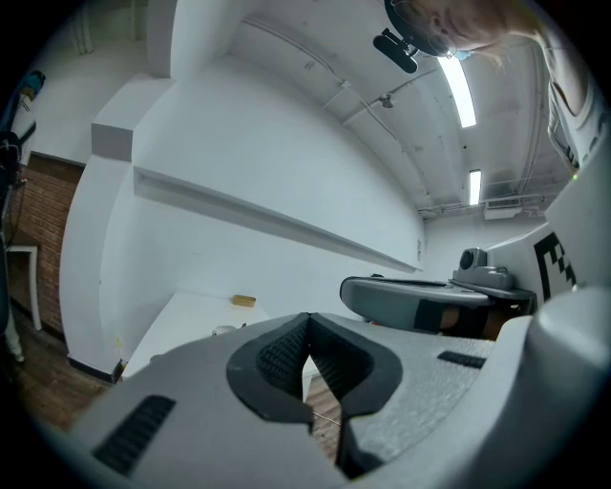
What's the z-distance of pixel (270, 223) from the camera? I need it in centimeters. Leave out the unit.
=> 123
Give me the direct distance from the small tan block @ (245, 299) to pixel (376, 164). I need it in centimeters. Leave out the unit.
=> 268
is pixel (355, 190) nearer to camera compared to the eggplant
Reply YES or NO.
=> No eggplant in this image.
